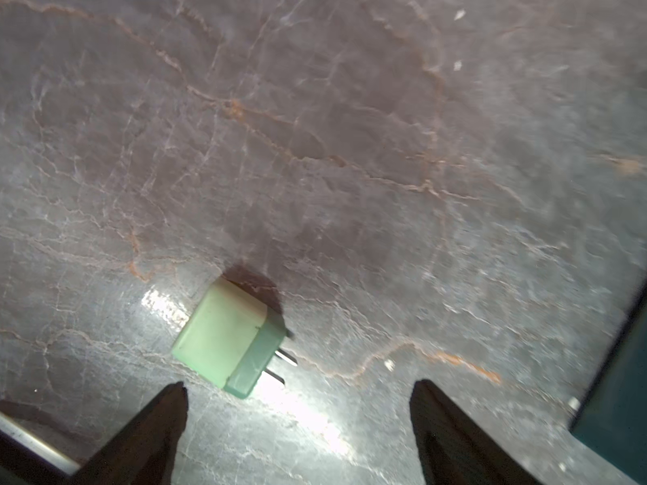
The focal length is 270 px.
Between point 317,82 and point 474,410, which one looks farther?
point 474,410

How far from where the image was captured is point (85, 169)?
5.31 inches

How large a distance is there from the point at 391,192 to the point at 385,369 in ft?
0.344

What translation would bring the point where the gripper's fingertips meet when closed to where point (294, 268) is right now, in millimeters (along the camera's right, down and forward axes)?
(-9, -35, 67)

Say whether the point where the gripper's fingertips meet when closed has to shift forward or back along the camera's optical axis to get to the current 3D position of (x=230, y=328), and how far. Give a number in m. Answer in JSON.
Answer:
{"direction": "forward", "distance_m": 0.034}

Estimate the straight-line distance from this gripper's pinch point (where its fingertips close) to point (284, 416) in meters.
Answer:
0.088

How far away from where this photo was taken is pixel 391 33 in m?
0.169

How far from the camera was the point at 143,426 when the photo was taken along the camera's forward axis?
0.224ft

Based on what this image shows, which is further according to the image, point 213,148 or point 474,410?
point 474,410

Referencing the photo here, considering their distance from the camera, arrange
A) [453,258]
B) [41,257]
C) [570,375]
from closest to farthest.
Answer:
[41,257], [453,258], [570,375]

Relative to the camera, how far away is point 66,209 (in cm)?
13.4

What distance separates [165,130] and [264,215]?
7.0cm

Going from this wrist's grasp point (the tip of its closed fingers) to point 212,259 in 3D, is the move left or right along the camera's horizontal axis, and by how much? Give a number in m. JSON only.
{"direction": "left", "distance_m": 0.056}

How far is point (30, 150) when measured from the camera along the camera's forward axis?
0.422ft

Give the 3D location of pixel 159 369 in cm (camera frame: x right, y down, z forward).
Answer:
(-9.4, 6.8, 14.8)

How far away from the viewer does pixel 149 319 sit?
14.6cm

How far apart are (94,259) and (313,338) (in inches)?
5.19

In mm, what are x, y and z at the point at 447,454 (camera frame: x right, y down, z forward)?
(34, 55, 78)

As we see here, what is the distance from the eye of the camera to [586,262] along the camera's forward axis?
207 mm

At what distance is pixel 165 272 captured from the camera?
5.77 inches

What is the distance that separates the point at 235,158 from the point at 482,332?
0.625ft

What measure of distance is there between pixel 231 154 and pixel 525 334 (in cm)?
22.2

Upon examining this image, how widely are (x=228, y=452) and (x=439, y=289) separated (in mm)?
161

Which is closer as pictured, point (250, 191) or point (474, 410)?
point (250, 191)

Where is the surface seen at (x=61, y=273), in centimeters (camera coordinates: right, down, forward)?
(-14.3, 1.6, 13.5)

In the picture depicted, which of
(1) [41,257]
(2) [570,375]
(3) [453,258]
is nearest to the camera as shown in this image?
(1) [41,257]

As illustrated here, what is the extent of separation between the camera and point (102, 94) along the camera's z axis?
13.5 centimetres
